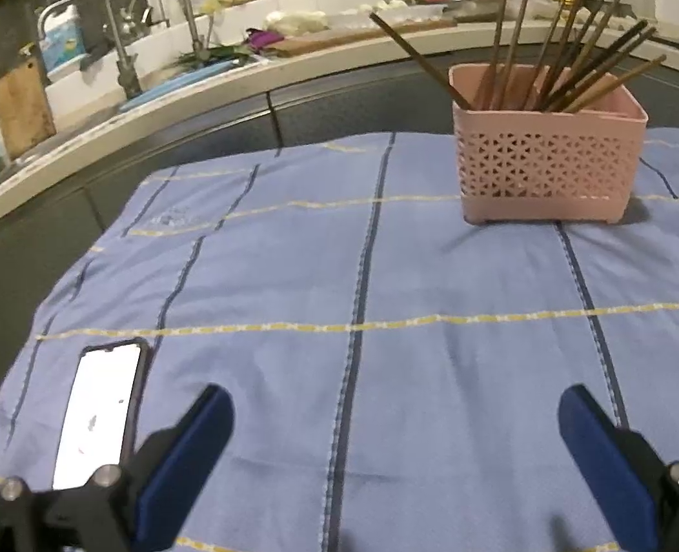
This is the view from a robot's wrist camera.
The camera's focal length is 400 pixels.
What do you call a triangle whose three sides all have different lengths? A scalene triangle
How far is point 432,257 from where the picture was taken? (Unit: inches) 12
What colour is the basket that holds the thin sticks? Pink
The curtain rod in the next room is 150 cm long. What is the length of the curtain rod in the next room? 150 cm
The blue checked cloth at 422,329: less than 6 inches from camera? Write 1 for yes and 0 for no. 0
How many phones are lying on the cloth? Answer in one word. One
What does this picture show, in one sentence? A gripper's two jaws reach over a cloth-covered surface holding a phone and a basket of sticks, with a cluttered kitchen counter behind.
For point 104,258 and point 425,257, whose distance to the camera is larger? point 104,258
